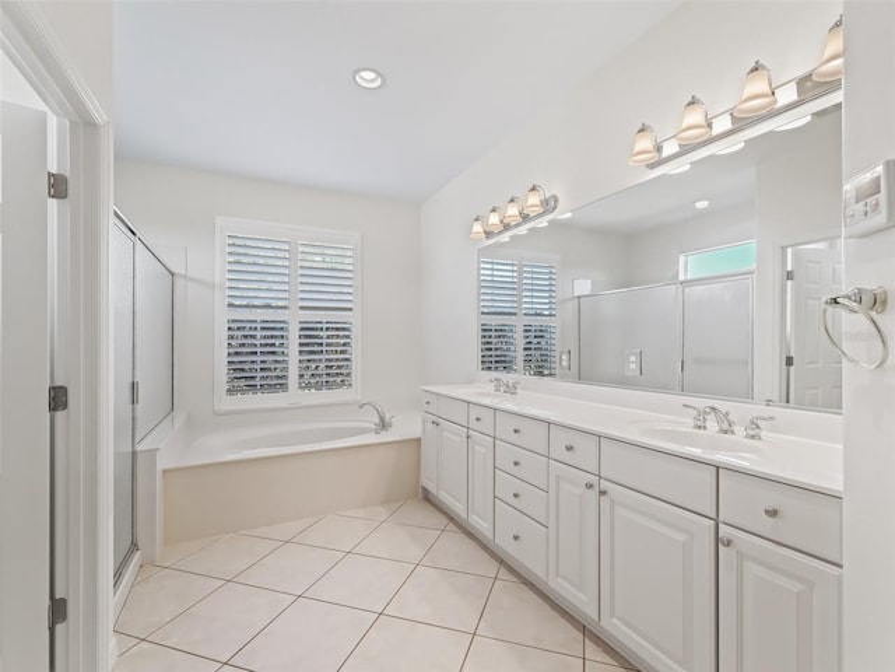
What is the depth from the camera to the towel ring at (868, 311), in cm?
73.4
